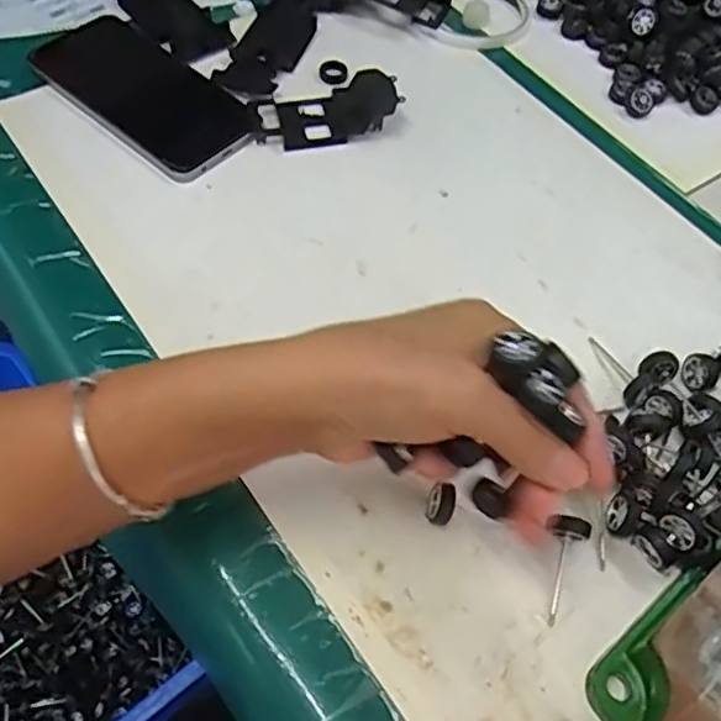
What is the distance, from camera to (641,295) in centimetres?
42.6

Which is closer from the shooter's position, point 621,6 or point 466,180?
point 466,180

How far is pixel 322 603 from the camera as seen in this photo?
31.9 centimetres

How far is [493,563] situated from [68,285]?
10.50 inches

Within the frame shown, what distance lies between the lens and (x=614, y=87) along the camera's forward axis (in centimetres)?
52.1

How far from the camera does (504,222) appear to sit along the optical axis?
1.470ft

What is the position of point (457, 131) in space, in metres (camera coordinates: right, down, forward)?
(0.065, -0.153, 0.488)

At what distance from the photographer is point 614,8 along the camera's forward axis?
0.550 metres

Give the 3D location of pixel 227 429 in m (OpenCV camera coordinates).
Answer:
(-0.048, 0.025, 0.264)

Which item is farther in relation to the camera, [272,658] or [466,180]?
[466,180]

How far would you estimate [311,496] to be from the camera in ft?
1.125

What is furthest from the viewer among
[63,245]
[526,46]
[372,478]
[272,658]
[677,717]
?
[526,46]

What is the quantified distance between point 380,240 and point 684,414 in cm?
19.1

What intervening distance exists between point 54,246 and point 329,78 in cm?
22.2

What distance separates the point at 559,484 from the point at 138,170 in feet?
1.021

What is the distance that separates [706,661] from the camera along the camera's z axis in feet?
0.921

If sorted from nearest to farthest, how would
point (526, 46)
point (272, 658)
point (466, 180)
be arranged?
point (272, 658) < point (466, 180) < point (526, 46)

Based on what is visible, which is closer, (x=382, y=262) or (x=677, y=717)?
(x=677, y=717)

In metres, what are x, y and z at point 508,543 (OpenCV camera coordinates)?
(0.068, 0.085, 0.338)

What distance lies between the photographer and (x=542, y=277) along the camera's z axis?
0.429 meters

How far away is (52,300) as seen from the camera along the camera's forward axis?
40.3 cm

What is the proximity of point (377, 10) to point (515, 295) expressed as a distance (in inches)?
11.04

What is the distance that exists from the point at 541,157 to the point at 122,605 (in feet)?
2.208
